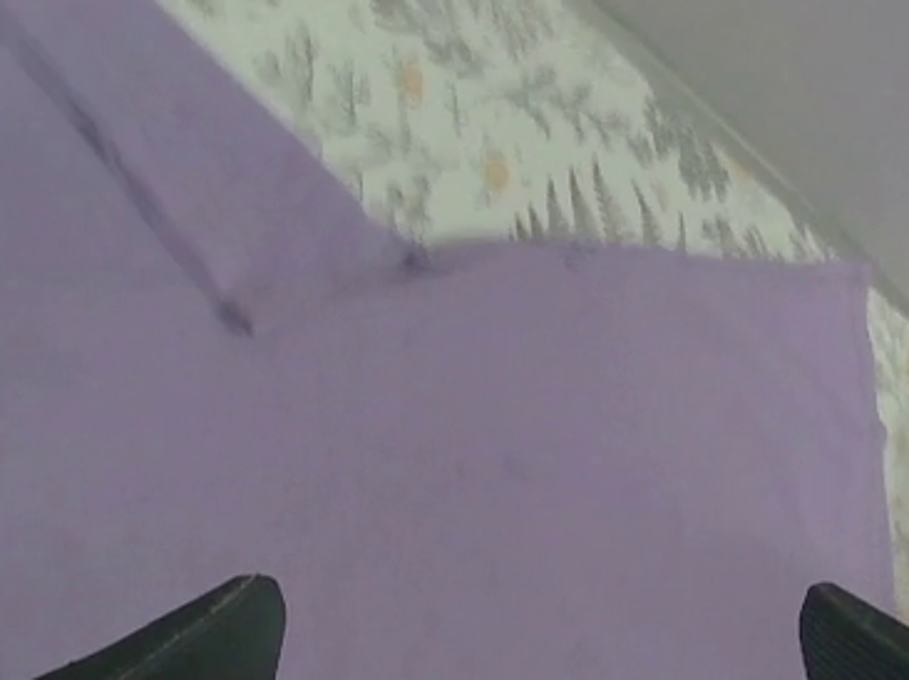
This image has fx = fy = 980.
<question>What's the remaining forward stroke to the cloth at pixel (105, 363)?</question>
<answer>approx. 16.0 cm</answer>
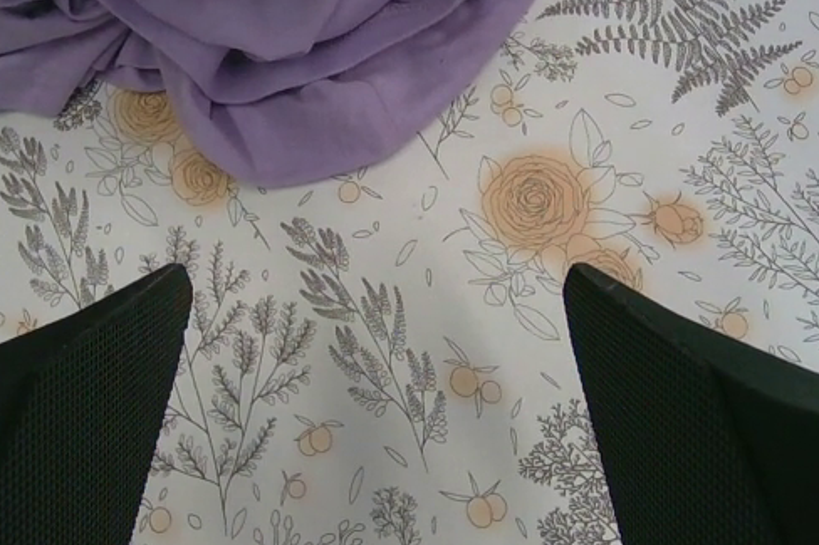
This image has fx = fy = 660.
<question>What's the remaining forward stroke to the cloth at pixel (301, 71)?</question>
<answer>approx. 13.1 cm</answer>
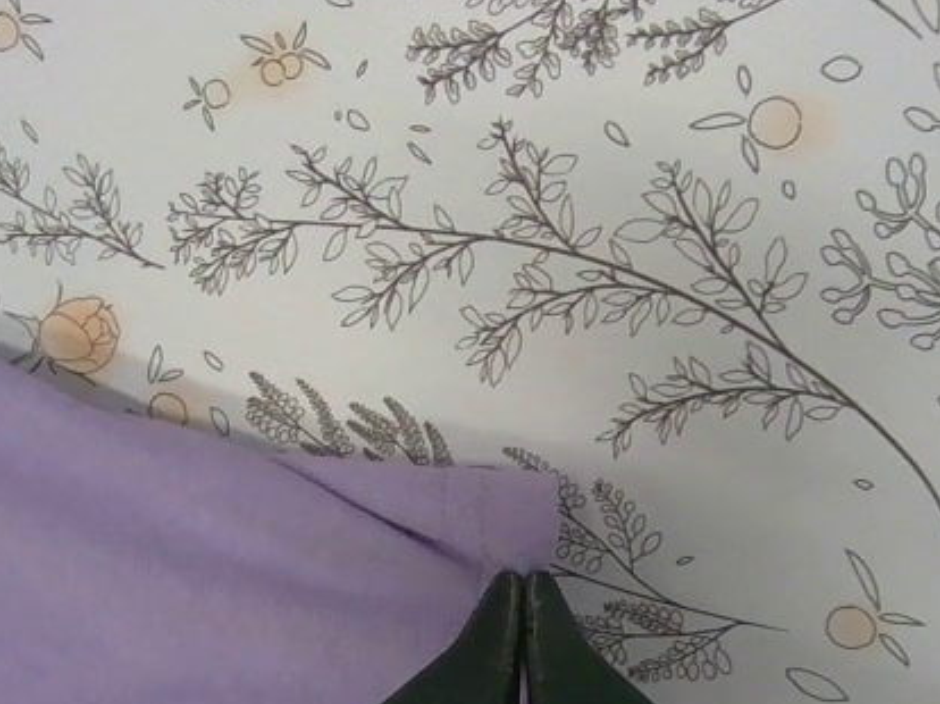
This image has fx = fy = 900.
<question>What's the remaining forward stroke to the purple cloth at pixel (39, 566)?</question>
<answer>approx. 2.3 cm</answer>
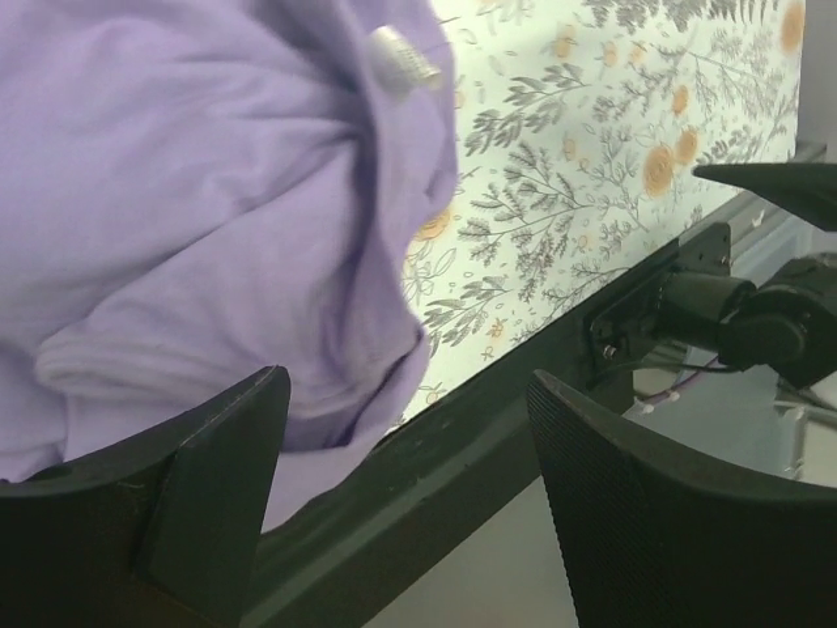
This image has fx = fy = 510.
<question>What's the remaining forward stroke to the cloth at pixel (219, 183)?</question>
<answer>approx. 5.3 cm</answer>
